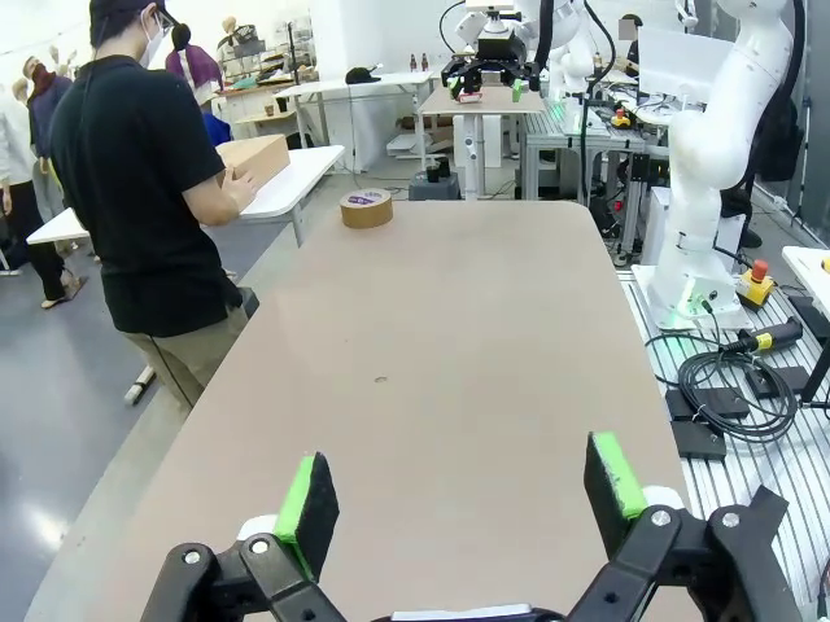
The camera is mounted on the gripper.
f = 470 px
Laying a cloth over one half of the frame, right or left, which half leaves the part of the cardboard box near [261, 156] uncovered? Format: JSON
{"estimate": "right"}
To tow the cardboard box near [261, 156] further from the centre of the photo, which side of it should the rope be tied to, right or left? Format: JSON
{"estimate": "left"}
